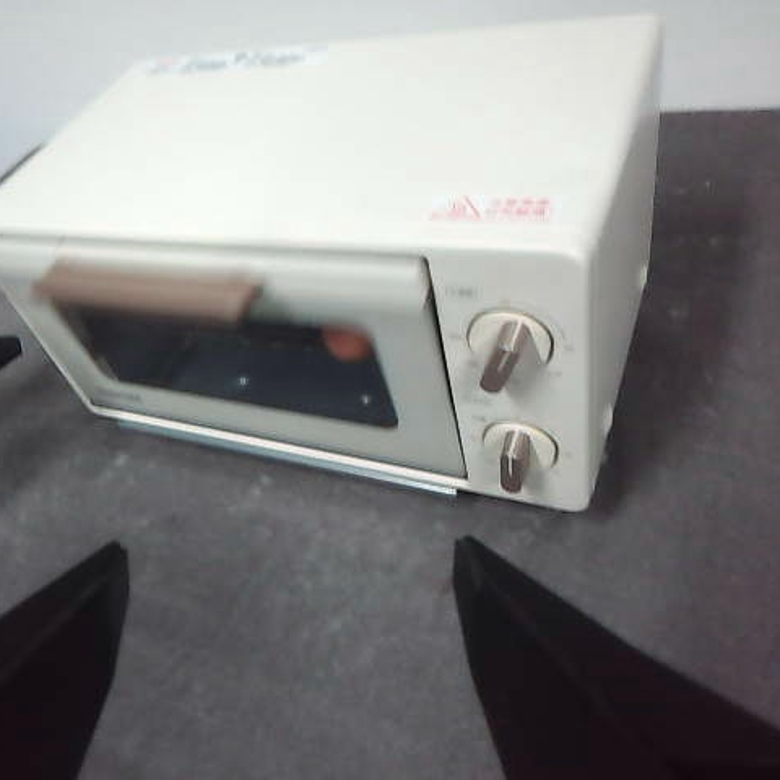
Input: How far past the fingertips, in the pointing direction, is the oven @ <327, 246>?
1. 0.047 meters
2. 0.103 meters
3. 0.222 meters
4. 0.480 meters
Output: 3
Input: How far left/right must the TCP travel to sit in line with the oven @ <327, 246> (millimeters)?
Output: right 16 millimeters
